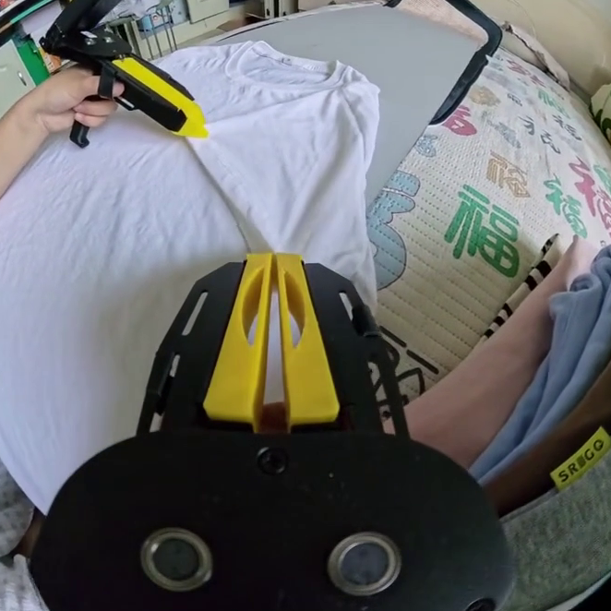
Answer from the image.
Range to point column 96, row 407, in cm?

15.0 cm

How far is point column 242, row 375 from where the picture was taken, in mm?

70 mm

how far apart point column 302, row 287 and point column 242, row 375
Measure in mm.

42 mm

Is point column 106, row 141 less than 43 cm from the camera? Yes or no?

yes

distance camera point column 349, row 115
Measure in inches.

9.5 in

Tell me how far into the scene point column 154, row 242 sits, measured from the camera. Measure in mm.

193 mm

